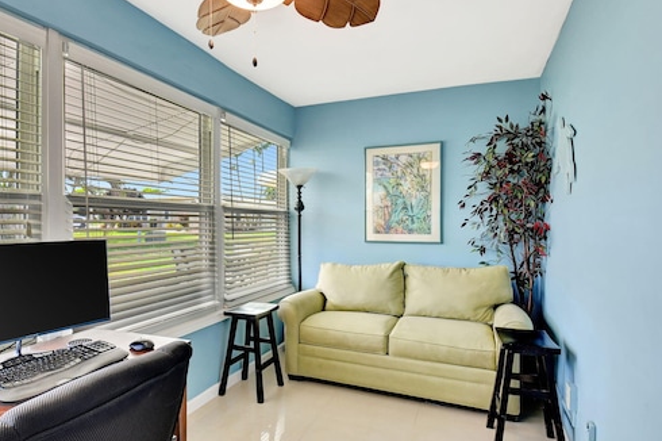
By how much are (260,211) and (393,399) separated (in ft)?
6.55

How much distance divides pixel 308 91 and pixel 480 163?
5.53 feet

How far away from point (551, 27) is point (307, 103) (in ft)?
7.28

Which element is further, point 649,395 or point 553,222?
point 553,222

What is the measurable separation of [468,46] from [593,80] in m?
1.19

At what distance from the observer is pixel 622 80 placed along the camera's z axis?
159 centimetres

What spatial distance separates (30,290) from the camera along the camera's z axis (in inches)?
55.3

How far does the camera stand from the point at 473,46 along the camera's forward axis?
2.95 meters

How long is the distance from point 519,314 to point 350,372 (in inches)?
50.8

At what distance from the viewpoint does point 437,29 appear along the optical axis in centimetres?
267

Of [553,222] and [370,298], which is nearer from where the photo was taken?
[553,222]

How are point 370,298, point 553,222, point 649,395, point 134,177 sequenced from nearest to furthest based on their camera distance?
point 649,395 < point 134,177 < point 553,222 < point 370,298

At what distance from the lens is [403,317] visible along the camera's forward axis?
3.38 m

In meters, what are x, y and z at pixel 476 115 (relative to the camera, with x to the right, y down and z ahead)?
(1.29, -0.93, 3.71)

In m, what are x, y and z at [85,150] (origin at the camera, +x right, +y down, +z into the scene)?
(-1.32, -0.37, 2.04)

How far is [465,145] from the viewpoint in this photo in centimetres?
374

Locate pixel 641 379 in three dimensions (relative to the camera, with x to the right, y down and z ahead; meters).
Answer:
(1.02, 0.53, 1.36)

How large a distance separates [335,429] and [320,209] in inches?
89.2

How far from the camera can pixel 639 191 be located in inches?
55.8

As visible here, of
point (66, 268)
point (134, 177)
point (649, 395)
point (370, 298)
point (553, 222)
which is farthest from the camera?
point (370, 298)

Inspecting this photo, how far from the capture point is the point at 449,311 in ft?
10.7

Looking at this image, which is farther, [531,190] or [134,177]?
[531,190]

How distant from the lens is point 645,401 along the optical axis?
1.32m
